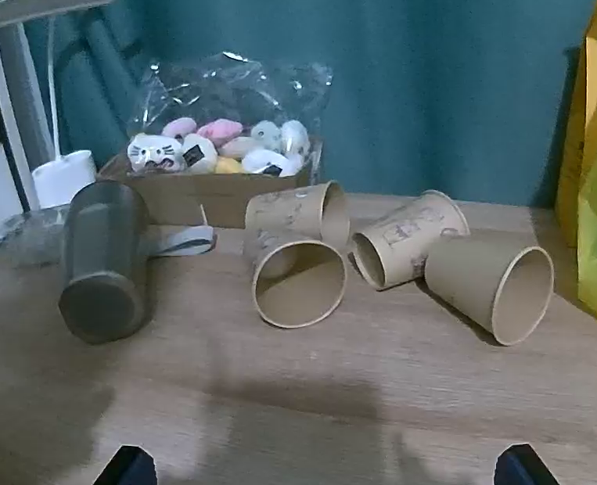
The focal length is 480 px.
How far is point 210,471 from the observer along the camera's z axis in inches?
10.11

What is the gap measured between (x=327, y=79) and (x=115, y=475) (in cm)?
52.1

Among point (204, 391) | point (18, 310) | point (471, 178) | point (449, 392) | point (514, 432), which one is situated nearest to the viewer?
point (514, 432)

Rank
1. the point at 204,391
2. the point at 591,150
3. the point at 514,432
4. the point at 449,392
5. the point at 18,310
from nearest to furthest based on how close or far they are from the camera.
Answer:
the point at 514,432 → the point at 449,392 → the point at 204,391 → the point at 591,150 → the point at 18,310

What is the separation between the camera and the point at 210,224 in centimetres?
53.4

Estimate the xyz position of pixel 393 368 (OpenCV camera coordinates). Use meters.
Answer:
(0.065, 0.086, 0.318)

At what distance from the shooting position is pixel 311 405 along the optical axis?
0.971 ft

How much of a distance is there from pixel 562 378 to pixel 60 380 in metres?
0.374

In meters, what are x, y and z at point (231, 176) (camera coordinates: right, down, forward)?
(-0.068, -0.069, 0.495)

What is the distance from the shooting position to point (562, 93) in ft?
1.414

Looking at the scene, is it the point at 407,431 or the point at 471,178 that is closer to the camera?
the point at 407,431

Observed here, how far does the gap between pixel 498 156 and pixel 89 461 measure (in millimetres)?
495

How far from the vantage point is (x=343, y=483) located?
24.2 centimetres

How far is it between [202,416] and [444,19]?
0.442m

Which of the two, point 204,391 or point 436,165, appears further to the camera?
point 436,165

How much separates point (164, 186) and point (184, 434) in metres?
0.304

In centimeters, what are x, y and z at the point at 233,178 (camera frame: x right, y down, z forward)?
(-6.7, -6.7, 49.5)

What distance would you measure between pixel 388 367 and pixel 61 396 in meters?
0.244

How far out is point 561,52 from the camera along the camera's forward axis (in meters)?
0.408

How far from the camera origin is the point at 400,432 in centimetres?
26.9

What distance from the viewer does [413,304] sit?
0.381 meters

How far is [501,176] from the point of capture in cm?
52.1

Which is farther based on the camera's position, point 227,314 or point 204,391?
point 227,314
